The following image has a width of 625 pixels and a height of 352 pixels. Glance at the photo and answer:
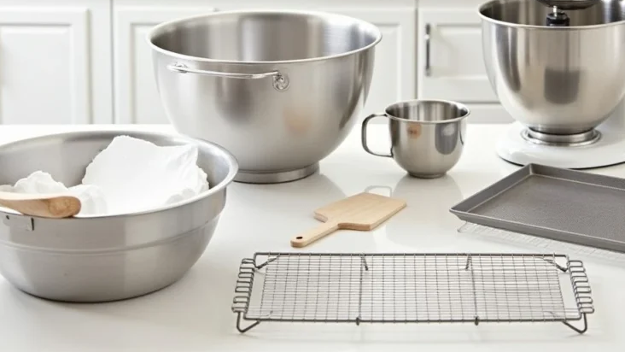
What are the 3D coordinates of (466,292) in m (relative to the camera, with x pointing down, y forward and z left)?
(0.12, 1.19, -0.16)

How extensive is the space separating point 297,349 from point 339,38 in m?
0.77

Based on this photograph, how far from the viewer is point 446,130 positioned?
5.06 feet

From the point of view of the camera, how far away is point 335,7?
10.2ft

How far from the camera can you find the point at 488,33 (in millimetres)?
1661

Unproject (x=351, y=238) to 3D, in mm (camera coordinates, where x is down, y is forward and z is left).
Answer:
(76, 1370, -47)

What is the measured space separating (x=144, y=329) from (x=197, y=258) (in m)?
0.13

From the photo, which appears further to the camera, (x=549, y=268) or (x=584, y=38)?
(x=584, y=38)

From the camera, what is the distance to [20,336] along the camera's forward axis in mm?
1121

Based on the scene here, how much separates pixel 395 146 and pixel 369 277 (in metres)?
0.37

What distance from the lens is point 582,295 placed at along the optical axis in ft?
3.88

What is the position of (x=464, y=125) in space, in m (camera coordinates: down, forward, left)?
(-0.07, 1.56, -0.21)

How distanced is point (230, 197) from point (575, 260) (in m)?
0.50

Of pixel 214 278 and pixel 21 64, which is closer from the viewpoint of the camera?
pixel 214 278

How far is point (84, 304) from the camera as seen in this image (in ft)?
3.92

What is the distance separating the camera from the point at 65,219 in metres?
1.12

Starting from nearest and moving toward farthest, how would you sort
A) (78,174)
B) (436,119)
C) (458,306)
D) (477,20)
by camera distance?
(458,306) < (78,174) < (436,119) < (477,20)

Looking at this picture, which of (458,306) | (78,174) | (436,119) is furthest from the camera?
(436,119)

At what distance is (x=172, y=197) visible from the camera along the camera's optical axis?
1219 millimetres

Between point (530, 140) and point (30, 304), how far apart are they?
2.75 ft

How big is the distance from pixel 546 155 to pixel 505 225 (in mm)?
321

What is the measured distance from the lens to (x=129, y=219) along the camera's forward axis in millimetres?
1133
